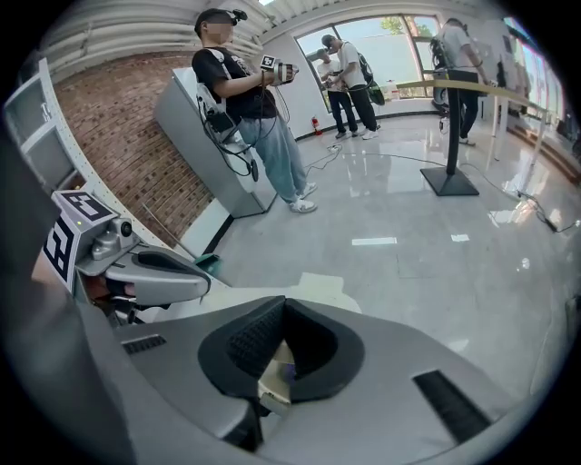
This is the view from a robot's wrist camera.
<question>i need the depth for the spot at 328,162
Tell me briefly.</question>
<answer>Seen from the camera, the spot at 328,162 lies at a depth of 1595 mm.</answer>
<question>i need the depth for the spot at 326,109
Tell me briefly.</question>
<answer>Seen from the camera, the spot at 326,109 lies at a depth of 2530 mm.</answer>
<question>i need the depth for the spot at 273,126
Tell me briefly.</question>
<answer>Seen from the camera, the spot at 273,126 lies at a depth of 684 mm.</answer>
<question>i need the depth for the spot at 399,256
Tell me briefly.</question>
<answer>Seen from the camera, the spot at 399,256 lies at a depth of 570 mm.</answer>
<question>i need the depth for the spot at 196,257
Tell me briefly.</question>
<answer>Seen from the camera, the spot at 196,257 lies at a depth of 1177 mm.</answer>
